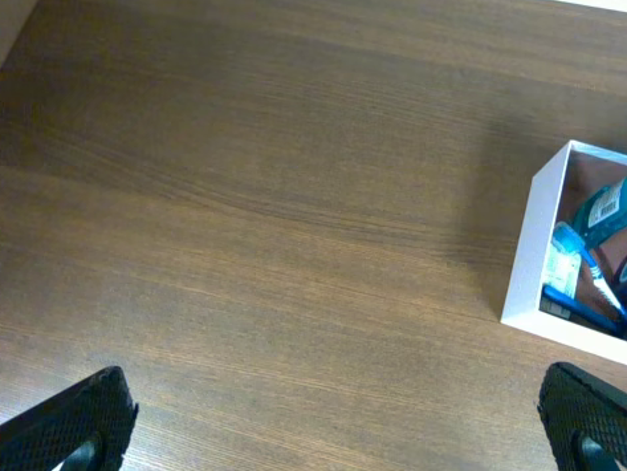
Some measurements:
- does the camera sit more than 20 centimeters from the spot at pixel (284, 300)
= Yes.
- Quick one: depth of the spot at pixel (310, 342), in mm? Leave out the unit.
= 477
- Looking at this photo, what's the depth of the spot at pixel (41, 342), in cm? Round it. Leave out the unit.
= 50
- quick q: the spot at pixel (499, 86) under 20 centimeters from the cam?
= No.
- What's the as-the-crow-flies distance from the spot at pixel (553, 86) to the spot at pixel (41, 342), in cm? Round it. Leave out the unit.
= 71
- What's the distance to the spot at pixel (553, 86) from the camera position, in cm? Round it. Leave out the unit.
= 56
